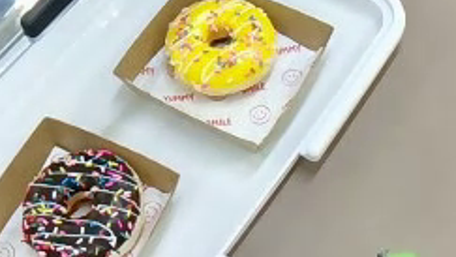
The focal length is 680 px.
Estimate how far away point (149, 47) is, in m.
0.583
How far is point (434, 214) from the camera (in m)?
0.483
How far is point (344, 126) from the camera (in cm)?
53.7
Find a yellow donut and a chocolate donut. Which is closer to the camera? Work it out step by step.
Yellow donut: pixel (222, 42), depth ≈ 58.4 cm
Chocolate donut: pixel (83, 197), depth ≈ 49.9 cm
Comparison: 49.9 < 58.4
Closer to the camera: chocolate donut
